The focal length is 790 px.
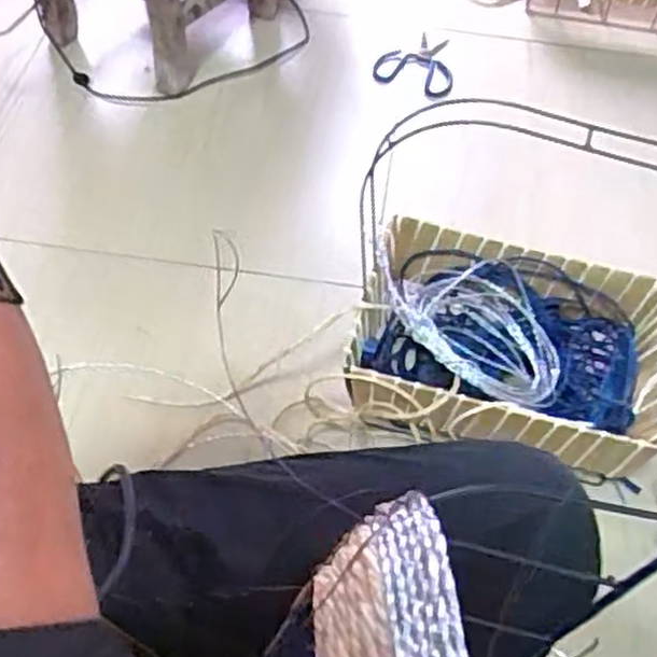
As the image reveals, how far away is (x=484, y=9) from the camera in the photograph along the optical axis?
148.2 centimetres

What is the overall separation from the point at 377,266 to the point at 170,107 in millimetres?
560

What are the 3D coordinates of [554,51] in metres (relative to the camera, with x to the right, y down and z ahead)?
(0.409, -0.503, 1.406)

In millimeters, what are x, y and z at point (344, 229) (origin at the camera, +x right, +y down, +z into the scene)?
(25, -153, 1227)

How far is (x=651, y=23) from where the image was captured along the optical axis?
1406 millimetres

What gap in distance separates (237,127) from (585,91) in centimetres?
58.5

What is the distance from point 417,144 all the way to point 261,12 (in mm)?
625

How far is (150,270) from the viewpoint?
1045 mm

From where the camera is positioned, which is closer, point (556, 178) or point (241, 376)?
point (556, 178)

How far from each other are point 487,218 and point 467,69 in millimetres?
564

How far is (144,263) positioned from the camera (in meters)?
1.059

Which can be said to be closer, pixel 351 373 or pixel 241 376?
pixel 351 373

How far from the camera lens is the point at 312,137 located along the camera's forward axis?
1.280m

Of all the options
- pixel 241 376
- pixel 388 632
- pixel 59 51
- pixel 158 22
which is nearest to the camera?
pixel 388 632

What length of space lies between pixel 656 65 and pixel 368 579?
1.411 meters

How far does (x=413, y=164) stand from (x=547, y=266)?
0.201m

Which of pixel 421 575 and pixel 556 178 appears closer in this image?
pixel 421 575

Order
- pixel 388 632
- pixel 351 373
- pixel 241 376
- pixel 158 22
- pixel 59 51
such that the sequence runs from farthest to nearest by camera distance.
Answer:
pixel 59 51 > pixel 158 22 > pixel 241 376 > pixel 351 373 > pixel 388 632

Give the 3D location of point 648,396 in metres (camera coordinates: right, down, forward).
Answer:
(0.342, 0.073, 0.828)

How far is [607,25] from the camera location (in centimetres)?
143.2

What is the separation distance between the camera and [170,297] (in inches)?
39.97

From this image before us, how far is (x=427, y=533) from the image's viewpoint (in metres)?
0.250

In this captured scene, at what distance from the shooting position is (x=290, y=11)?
4.422ft
